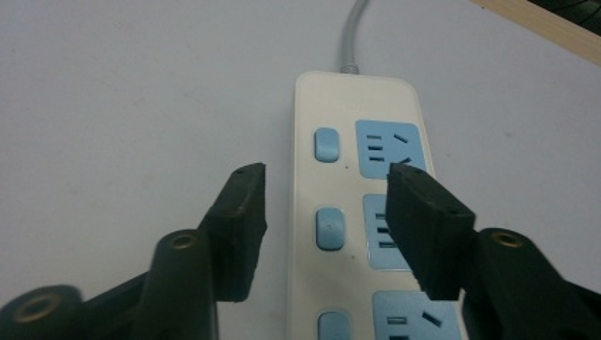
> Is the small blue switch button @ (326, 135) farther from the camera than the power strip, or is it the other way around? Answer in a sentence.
The small blue switch button, it's more distant.
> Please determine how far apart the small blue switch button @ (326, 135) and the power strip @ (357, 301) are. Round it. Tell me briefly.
Around 3 inches.
